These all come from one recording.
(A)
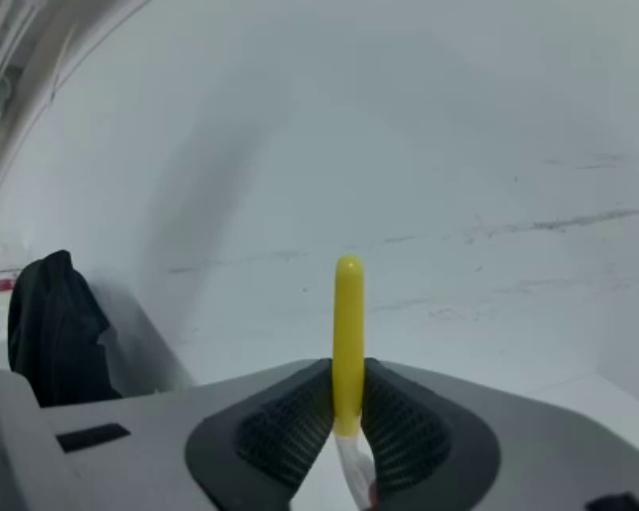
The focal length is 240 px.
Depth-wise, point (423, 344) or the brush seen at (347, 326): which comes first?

the brush seen at (347, 326)

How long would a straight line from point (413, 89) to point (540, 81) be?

0.269m

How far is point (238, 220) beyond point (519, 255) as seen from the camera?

0.137m

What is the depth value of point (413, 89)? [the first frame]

0.355m

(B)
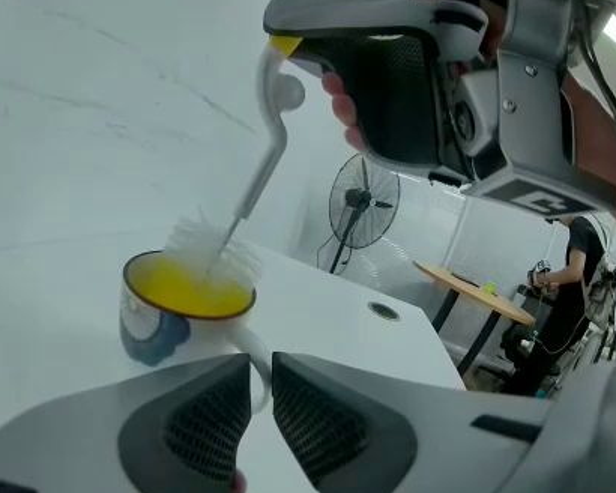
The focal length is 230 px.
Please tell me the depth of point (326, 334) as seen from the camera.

0.306m

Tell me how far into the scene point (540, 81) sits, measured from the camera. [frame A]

0.281m

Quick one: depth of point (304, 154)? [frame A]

0.416m

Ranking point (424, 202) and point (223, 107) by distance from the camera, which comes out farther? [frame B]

point (424, 202)

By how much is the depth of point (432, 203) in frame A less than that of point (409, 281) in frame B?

1.916m

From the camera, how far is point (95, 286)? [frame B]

0.191m

